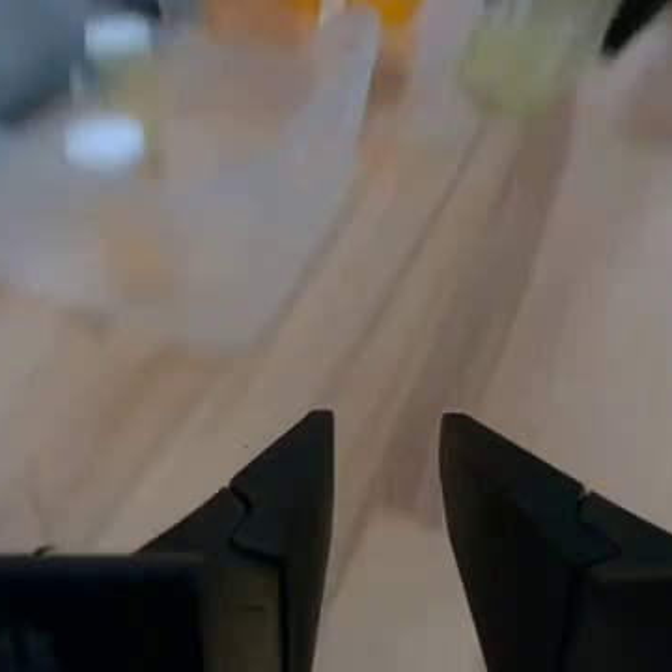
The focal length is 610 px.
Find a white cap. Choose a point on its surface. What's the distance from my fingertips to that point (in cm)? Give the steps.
Where the fingertips would meet: pixel (397, 448), depth ≈ 11.0 cm
White cap: pixel (116, 30), depth ≈ 24.9 cm
Ahead = object depth − fingertip depth = 24.9 − 11.0 = 13.9 cm
Right of the fingertips ≈ -10.3 cm
Down from the fingertips ≈ -14.8 cm
Total distance = √(ahead² + right² + down²) = √(13.9² + (-10.3)² + (-14.8)²) = 22.8 cm
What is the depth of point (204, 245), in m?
0.266
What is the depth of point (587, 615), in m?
0.057
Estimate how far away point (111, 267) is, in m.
0.253
